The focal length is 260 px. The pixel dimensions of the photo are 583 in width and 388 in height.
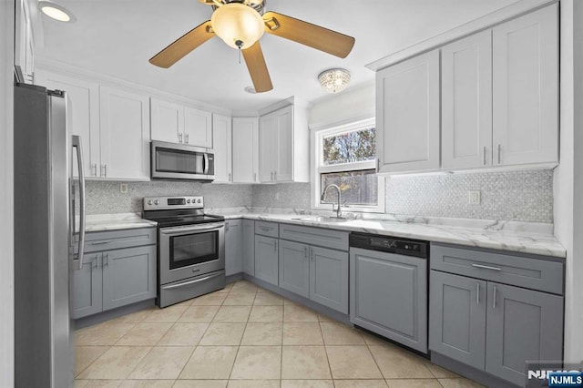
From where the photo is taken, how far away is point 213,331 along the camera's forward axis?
2217 mm

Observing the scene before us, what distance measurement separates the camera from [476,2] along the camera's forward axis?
159cm

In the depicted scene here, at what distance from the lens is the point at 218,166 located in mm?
3559

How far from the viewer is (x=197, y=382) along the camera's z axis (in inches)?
63.4

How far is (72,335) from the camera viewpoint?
1.45 metres

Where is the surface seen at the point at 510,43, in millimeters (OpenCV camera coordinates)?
(1394, -960, 1644)

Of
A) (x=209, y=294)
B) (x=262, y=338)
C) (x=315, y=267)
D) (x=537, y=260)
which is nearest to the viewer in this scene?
(x=537, y=260)

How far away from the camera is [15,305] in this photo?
1.11m

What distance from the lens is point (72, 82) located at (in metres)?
2.40

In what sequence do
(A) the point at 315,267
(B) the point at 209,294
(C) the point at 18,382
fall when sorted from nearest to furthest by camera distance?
(C) the point at 18,382 → (A) the point at 315,267 → (B) the point at 209,294

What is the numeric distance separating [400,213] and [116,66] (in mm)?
3026

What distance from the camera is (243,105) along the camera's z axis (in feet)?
11.4

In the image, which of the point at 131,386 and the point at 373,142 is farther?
the point at 373,142

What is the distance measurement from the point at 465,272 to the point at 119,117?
3341 millimetres

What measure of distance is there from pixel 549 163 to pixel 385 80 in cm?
131

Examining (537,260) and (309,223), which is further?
(309,223)

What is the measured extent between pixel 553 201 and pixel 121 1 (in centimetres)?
304

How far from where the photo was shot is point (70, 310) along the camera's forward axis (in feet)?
4.42

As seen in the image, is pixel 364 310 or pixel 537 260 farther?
pixel 364 310

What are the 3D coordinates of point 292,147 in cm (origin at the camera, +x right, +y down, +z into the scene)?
(2, -60, 331)

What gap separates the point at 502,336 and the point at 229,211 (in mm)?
3360

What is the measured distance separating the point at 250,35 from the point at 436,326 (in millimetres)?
2111

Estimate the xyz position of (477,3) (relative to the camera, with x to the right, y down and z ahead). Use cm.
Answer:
(115, -118, 160)
